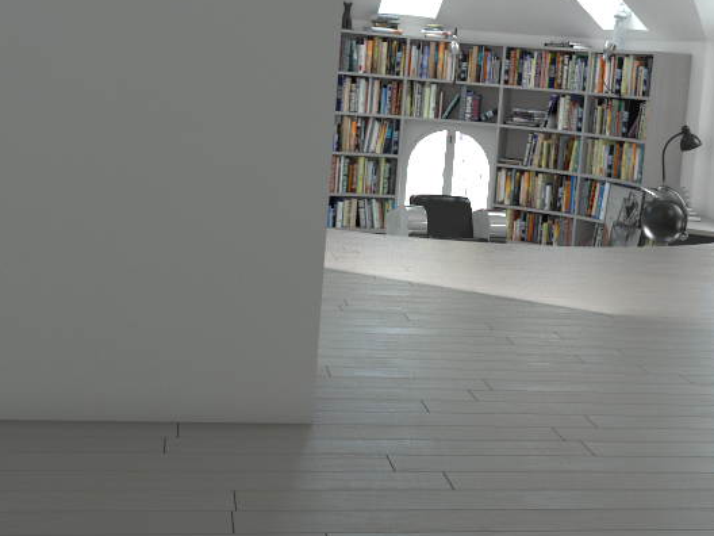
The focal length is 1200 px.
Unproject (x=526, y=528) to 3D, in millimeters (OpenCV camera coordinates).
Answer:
(382, 583, 2711)

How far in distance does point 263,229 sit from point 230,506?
33.0 inches

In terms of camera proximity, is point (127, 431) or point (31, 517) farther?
point (127, 431)

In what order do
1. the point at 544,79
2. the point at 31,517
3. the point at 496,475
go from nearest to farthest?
the point at 31,517 → the point at 496,475 → the point at 544,79

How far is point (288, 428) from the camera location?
3354 mm

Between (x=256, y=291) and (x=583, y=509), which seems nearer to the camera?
(x=583, y=509)

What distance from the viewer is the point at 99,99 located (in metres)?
3.18

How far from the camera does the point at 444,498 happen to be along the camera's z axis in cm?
287

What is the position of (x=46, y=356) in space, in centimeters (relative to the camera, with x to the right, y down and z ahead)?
(-81, 23, 328)

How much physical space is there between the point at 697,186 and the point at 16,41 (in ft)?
25.4

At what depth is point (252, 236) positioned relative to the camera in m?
3.30

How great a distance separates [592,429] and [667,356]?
1.14 m

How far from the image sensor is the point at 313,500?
9.25ft

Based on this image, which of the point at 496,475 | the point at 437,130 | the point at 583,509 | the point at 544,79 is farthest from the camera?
the point at 437,130

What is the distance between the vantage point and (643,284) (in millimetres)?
6162

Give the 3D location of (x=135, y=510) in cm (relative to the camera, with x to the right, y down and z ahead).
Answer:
(-47, 52, 270)

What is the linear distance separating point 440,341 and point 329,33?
164 centimetres

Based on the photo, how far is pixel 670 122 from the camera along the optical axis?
10057 mm

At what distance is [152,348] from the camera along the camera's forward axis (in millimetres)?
3312

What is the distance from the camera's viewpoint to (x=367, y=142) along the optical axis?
11507 mm

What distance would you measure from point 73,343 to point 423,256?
3523mm

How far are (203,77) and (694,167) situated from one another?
7.43 meters

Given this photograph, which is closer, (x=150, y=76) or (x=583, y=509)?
(x=583, y=509)
